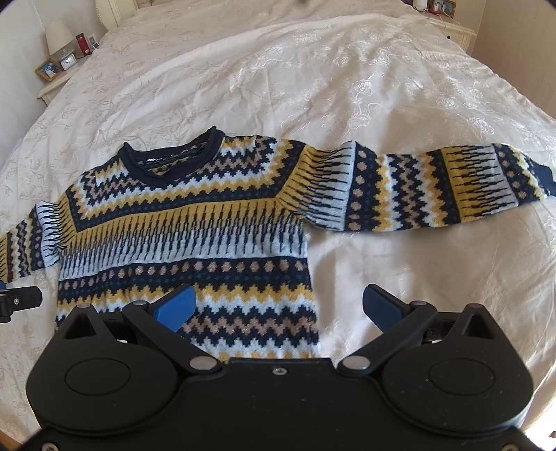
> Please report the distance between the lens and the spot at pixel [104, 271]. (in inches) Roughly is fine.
12 inches
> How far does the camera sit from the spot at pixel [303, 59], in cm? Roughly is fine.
54 centimetres
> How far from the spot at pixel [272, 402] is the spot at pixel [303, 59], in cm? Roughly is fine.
67 centimetres
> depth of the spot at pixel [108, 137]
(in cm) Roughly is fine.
42 centimetres
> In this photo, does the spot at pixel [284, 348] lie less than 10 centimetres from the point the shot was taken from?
nope
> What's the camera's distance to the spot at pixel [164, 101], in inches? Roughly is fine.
19 inches
